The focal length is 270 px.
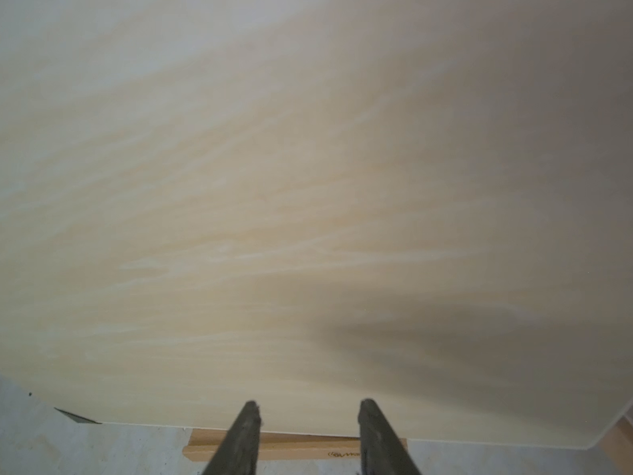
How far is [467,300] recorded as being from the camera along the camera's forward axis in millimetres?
100

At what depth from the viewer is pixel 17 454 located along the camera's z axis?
31.1cm

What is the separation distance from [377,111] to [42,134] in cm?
10.0

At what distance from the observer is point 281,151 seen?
74mm

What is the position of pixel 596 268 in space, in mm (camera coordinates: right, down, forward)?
(84, 9, 82)

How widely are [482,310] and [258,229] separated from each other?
88 millimetres

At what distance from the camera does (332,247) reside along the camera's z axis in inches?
3.57

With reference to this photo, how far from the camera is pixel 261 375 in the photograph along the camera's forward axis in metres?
0.155

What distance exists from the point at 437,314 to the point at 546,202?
0.052m

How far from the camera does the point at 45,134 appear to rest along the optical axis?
0.082 meters

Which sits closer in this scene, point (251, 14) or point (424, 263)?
point (251, 14)

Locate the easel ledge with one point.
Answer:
(294, 448)

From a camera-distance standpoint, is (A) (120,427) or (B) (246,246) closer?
(B) (246,246)

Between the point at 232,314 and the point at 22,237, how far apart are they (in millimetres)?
90

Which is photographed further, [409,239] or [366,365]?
[366,365]

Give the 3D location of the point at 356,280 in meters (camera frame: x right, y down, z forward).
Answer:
(0.015, 0.015, 0.100)

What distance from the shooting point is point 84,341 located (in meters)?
0.151

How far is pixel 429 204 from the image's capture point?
0.253ft
